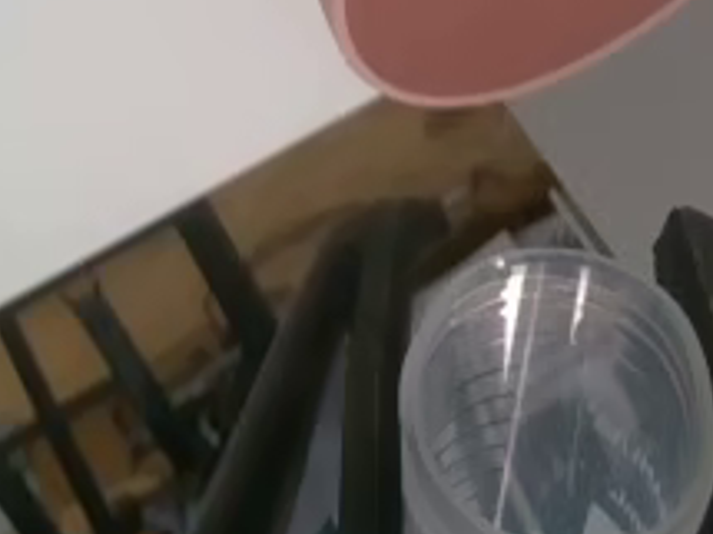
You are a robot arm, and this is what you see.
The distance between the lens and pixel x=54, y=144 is 340 mm.
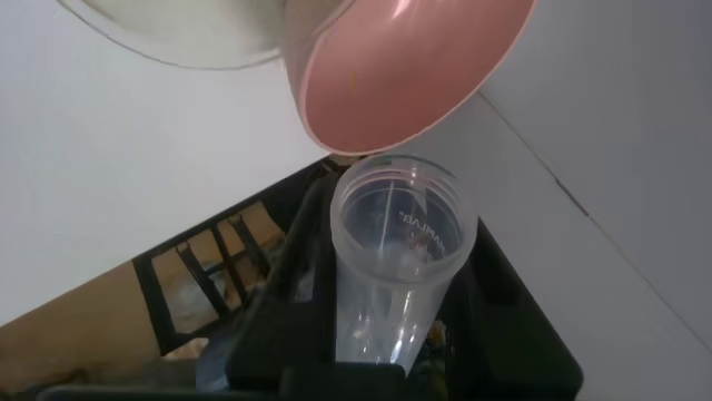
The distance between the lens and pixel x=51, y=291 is 325 mm.
